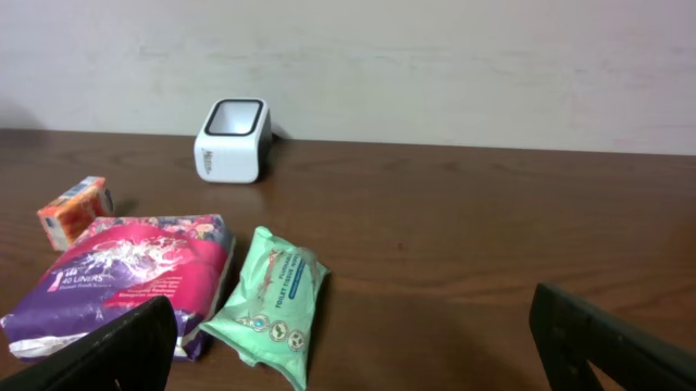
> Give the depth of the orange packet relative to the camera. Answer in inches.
14.0 inches.
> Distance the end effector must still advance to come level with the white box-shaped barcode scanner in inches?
15.0 inches.
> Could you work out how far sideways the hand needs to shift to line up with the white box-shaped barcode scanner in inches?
Left by 5.8 inches.
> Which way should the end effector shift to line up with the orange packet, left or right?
Left.
